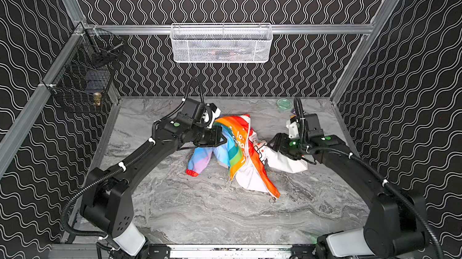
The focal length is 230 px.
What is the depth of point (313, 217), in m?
0.845
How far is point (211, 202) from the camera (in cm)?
87.7
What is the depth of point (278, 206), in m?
0.868
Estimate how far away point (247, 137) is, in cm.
98.3
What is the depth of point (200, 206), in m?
0.867
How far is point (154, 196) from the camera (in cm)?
89.2
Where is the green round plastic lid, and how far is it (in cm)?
(283, 103), 118.2 cm
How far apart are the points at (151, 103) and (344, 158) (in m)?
0.931
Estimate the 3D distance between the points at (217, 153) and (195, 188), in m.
0.214
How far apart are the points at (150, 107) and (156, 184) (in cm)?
43.1
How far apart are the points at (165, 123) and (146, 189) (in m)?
0.423
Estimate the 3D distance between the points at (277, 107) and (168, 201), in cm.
69.8
